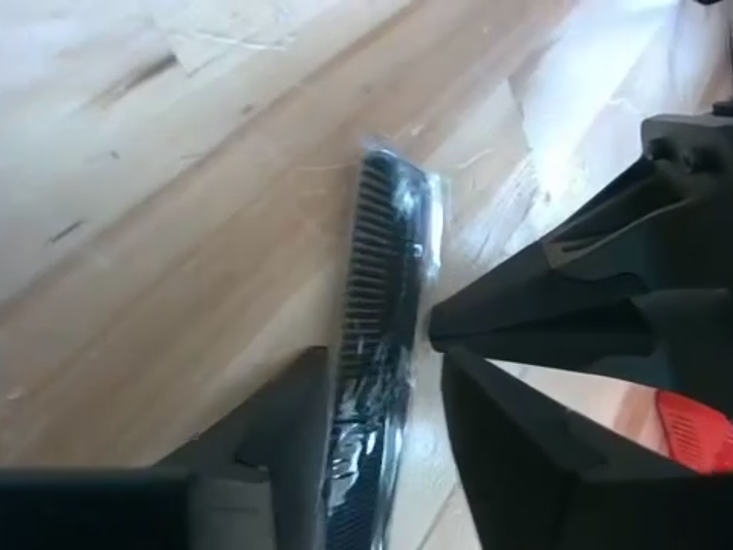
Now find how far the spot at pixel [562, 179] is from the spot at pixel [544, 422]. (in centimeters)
14.1

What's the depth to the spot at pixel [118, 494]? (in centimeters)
3.2

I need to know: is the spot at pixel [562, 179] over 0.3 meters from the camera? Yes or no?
no

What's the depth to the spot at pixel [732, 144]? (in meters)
0.097

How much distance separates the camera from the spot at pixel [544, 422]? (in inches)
2.8

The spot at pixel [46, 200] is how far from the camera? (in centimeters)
7.2

